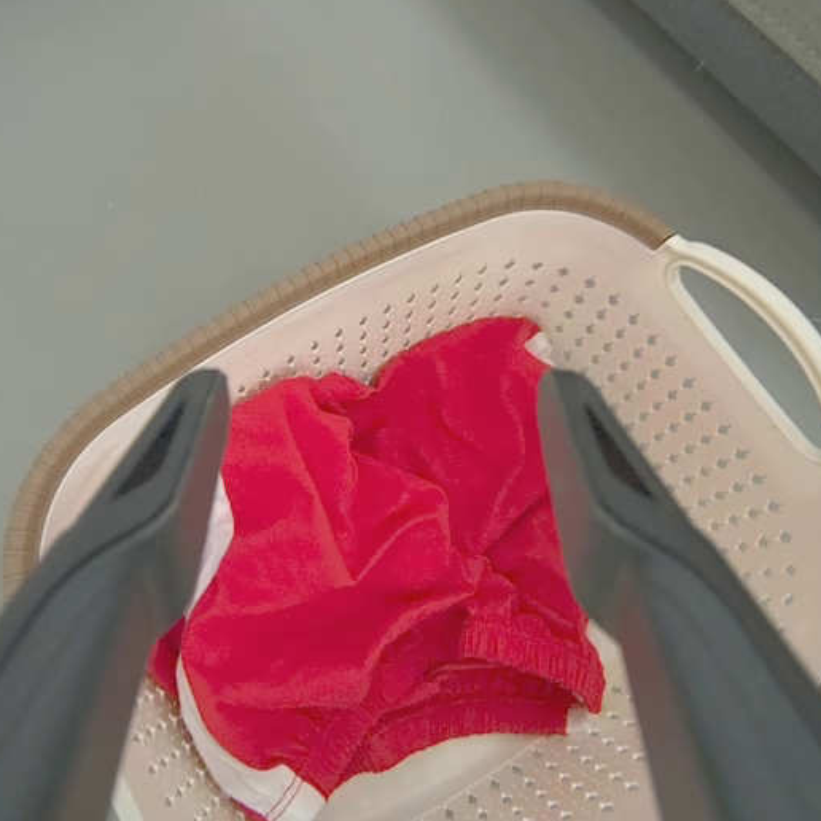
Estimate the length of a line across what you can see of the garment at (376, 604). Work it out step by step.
Physical span ≈ 15.0 cm
Edge pixels: (306, 379), (421, 748)
Apparent span = sqrt((421 - 306)^2 + (748 - 379)^2) = 387 px
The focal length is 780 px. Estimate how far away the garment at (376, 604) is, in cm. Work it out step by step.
Depth = focal length * physical span / apparent span = 780 * 15.0 / 387 = 30.2 cm
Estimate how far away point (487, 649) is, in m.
0.304
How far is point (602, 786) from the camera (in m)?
0.265
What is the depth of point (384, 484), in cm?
31.3
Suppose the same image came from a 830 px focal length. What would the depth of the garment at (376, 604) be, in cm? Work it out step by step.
Depth = focal length * physical span / apparent span = 830 * 15.0 / 387 = 32.2 cm
